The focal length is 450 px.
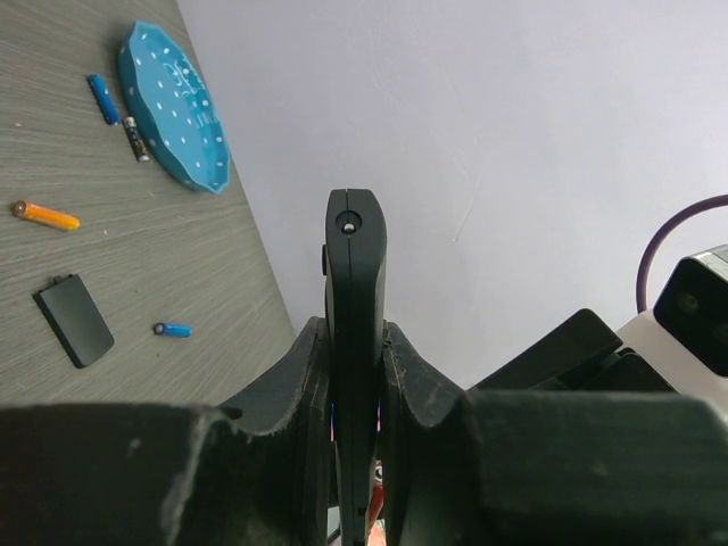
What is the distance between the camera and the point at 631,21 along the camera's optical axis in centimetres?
67.9

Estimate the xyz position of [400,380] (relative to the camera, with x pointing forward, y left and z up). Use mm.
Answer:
(90, -7, -21)

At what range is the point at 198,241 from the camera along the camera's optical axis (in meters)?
0.505

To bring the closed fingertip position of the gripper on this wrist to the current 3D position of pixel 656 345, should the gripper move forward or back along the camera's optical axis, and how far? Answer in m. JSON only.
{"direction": "forward", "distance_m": 0.060}

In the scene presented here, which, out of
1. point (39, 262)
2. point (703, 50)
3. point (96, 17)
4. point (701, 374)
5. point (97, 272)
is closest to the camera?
point (701, 374)

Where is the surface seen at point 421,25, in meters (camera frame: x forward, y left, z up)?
(0.693, -0.088, 0.391)

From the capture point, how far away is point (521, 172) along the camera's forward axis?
0.727m

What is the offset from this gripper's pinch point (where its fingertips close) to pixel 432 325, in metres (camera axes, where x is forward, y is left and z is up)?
(0.628, -0.121, -0.069)

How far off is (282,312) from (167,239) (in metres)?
0.309

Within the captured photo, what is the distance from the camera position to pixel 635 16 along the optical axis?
678mm

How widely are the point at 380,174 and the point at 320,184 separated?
0.331ft

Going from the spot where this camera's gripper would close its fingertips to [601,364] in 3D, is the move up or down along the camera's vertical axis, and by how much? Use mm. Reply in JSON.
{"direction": "down", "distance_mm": 22}

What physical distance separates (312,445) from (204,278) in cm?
45.9

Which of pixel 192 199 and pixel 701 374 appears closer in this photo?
pixel 701 374

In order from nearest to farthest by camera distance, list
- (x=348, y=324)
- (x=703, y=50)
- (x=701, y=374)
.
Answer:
1. (x=348, y=324)
2. (x=701, y=374)
3. (x=703, y=50)

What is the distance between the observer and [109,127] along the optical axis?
399 mm

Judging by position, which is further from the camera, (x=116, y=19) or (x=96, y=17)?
(x=116, y=19)

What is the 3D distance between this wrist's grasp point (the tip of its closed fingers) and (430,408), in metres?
0.077

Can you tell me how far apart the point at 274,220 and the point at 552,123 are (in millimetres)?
478

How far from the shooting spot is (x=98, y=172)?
36.4 centimetres

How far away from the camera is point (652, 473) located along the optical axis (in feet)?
0.102

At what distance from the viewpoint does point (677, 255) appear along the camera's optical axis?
2.428 ft

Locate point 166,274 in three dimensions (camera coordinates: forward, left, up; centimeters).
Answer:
(42.0, 18.7, 0.1)

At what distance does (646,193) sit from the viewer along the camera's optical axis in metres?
0.724

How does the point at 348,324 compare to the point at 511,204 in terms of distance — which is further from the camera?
the point at 511,204

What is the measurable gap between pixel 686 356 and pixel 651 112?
65.9 cm

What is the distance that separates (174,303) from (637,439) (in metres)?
0.435
